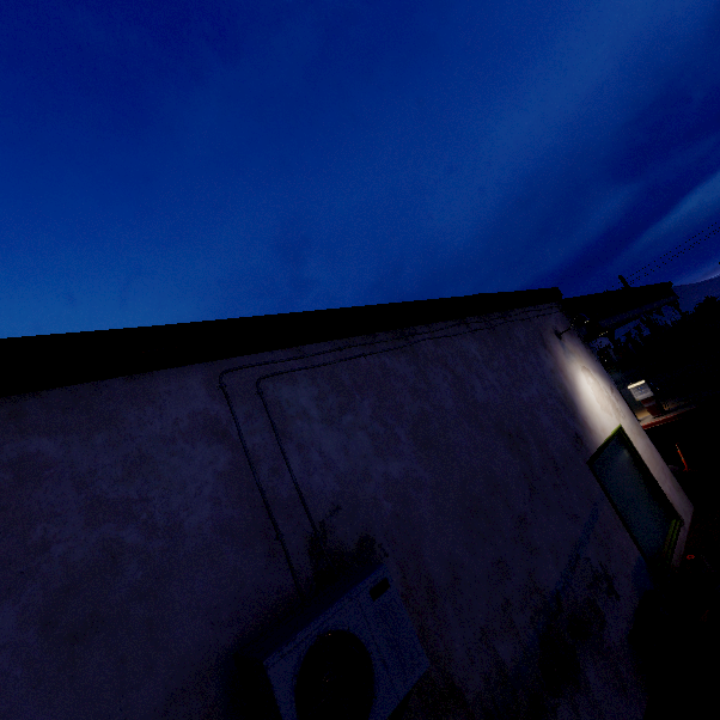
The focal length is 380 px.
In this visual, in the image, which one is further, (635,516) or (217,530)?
(635,516)

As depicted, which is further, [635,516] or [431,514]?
[635,516]

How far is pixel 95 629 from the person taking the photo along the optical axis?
1.68 m

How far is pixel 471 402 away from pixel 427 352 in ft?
2.34

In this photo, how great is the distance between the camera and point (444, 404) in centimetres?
377

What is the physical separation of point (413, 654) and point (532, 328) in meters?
4.97

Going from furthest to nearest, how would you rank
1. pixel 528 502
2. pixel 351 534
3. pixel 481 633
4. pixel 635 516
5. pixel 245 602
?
pixel 635 516 → pixel 528 502 → pixel 481 633 → pixel 351 534 → pixel 245 602

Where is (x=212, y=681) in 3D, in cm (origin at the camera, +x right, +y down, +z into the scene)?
(-70, 152, 182)

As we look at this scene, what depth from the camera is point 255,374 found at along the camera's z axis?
2.71m

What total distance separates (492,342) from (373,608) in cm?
367

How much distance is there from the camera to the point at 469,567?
119 inches

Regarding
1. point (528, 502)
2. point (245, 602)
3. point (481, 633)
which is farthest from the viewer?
point (528, 502)

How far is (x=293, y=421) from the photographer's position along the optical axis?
2713 millimetres

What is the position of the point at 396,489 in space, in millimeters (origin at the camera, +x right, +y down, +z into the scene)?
(280, 1005, 2957)

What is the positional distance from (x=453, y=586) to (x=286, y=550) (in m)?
1.39

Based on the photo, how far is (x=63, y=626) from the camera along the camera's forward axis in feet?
5.34

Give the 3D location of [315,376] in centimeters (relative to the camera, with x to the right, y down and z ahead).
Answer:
(-35, 13, 301)

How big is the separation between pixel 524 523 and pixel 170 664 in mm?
3074

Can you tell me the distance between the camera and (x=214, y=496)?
2192 millimetres

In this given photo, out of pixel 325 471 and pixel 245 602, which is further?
pixel 325 471

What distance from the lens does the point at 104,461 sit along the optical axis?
1971mm

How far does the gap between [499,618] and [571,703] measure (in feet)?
2.85

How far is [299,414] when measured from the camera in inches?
109
